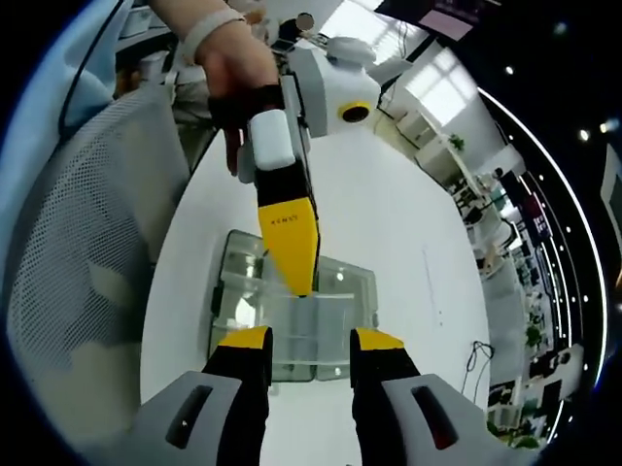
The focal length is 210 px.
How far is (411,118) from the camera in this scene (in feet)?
11.77

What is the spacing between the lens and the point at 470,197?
3.10 meters

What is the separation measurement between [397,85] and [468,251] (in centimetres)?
431.3

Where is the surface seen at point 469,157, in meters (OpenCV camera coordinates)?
(4.172, -2.104, 3.926)

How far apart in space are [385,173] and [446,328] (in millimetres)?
502

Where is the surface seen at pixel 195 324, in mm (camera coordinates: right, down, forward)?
(-132, 100, 192)

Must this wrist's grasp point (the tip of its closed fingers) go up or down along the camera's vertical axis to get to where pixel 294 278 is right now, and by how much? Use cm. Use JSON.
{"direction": "up", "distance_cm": 3.6}

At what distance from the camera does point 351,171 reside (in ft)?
1.62

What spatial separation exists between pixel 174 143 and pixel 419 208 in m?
0.70

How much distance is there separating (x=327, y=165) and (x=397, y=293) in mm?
322

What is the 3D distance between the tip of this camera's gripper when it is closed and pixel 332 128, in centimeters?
16.1

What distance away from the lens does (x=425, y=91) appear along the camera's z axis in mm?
3184

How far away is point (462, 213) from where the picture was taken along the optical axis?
3.28m

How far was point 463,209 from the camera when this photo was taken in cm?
332.1

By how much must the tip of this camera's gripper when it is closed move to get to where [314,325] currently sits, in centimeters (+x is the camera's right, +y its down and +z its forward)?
(-0.1, 4.3, 10.2)

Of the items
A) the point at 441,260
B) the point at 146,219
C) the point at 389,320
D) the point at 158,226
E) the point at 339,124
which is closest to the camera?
the point at 339,124

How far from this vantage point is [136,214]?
0.18 meters

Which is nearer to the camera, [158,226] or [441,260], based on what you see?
[158,226]

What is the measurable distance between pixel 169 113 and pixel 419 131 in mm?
4868

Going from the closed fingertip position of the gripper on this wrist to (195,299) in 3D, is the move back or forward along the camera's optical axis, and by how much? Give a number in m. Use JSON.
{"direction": "forward", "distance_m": 0.080}

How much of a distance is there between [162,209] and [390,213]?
1.612 ft

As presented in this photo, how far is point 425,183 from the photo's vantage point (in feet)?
2.66

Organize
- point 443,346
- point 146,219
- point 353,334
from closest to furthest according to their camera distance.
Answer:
point 353,334 < point 146,219 < point 443,346

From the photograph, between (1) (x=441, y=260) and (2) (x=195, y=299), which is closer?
(2) (x=195, y=299)

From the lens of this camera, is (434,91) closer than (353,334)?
No

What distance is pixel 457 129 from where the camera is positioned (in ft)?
11.75

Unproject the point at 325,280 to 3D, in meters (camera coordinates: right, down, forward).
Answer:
(0.018, 0.058, 0.274)
